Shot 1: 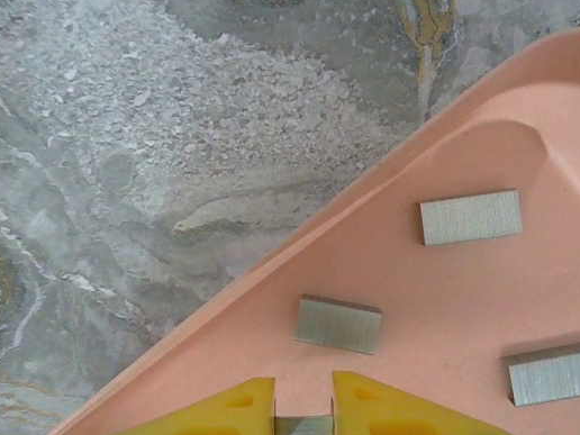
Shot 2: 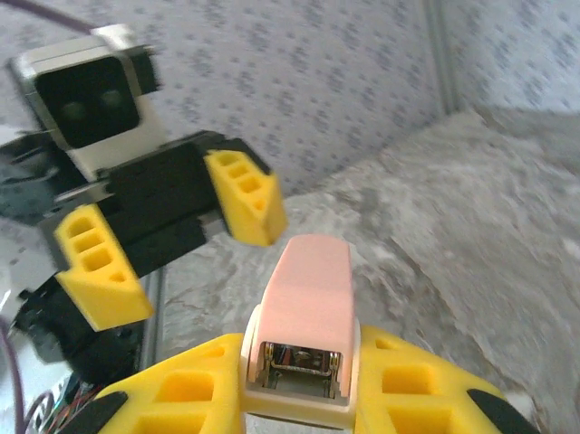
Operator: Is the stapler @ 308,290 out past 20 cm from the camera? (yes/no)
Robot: No.
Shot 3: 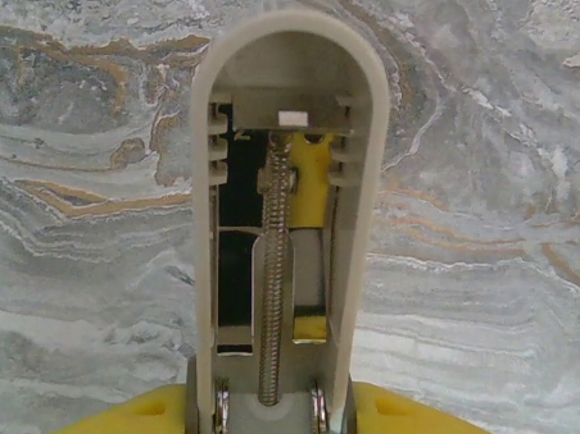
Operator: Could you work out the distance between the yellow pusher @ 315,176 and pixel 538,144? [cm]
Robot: 11.6 cm.
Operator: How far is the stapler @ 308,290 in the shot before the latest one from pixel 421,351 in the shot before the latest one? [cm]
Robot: 2.9 cm.
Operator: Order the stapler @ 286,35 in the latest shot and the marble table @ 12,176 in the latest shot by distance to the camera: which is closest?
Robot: The stapler.
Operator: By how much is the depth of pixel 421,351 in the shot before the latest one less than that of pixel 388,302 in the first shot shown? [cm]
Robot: 4.8 cm.
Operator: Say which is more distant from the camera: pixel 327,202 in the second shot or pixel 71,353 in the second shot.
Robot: Pixel 327,202 in the second shot.
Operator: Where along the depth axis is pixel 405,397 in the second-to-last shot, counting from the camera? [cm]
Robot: 6.1 cm.
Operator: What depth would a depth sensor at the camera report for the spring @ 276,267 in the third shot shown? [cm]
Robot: 7.3 cm.
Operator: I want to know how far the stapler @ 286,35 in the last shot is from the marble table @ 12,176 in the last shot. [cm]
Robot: 9.3 cm.
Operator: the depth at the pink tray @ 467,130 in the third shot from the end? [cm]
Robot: 12.3 cm.
